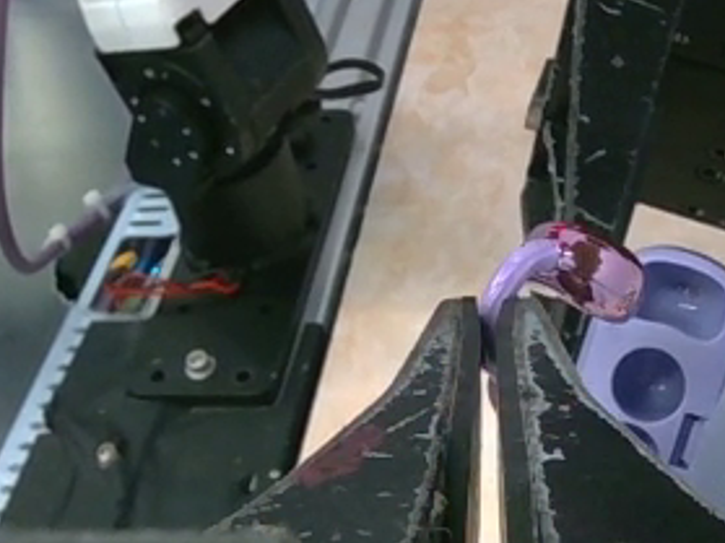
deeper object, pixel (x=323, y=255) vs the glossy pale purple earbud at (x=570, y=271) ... pixel (x=323, y=255)
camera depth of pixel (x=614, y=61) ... 20.3 centimeters
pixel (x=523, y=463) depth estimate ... 9.2 centimeters
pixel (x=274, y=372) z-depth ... 51.6 centimeters
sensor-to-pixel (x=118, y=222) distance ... 62.2 centimeters
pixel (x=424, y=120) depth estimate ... 63.4 centimeters
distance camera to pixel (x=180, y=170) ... 49.5 centimeters
